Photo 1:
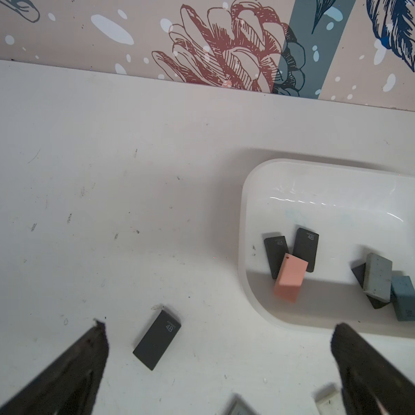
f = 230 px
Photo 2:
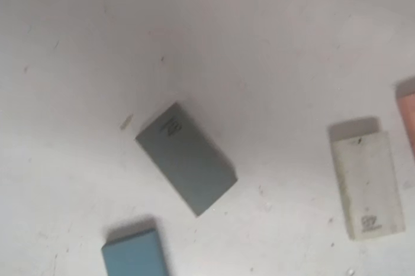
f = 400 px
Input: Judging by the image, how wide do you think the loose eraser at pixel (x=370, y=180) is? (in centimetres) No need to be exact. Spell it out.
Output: Three centimetres
